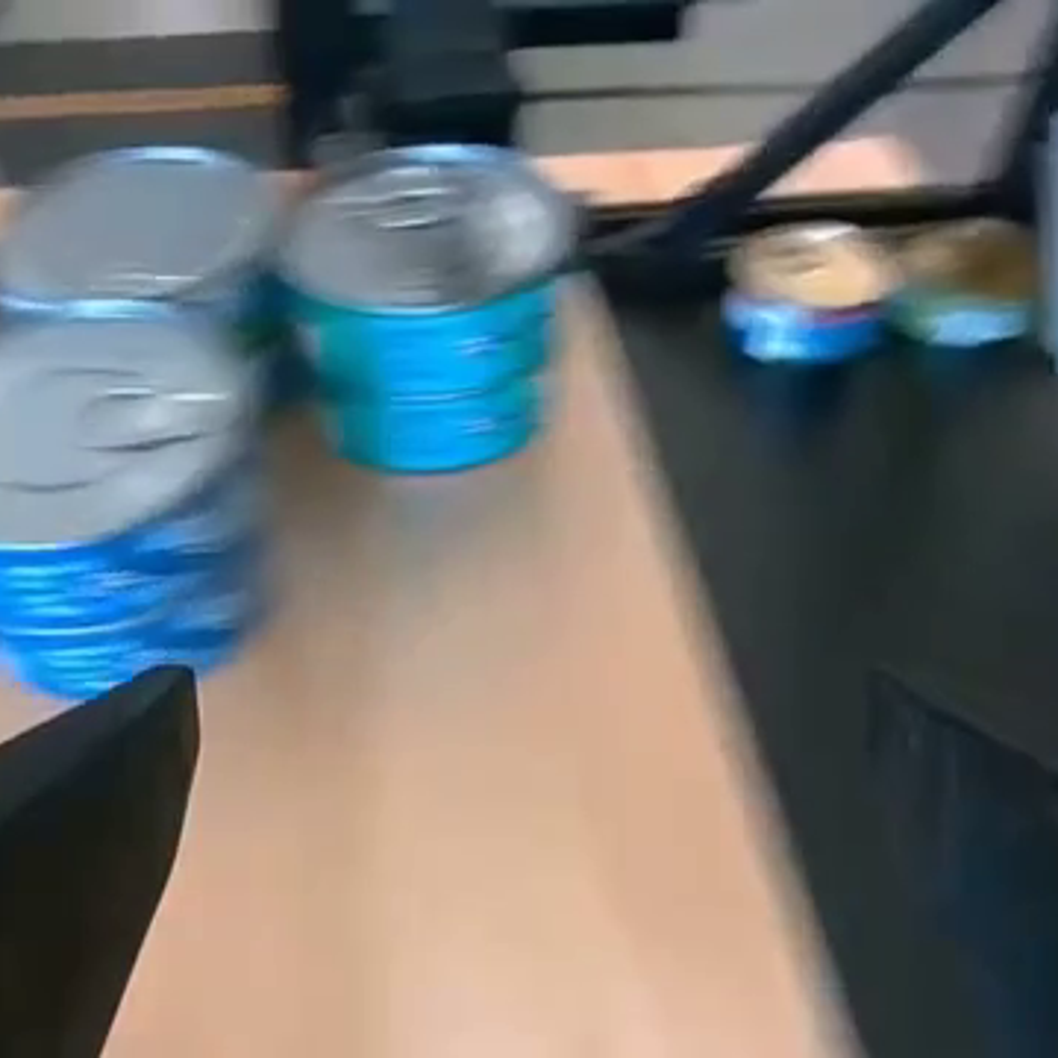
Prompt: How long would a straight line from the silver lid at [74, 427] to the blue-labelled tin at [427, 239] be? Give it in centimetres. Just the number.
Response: 10.9

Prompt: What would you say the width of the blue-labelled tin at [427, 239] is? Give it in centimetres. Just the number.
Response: 7.5

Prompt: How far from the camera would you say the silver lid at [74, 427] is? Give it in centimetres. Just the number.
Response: 22.1

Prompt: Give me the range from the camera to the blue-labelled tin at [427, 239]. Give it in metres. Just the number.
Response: 0.266

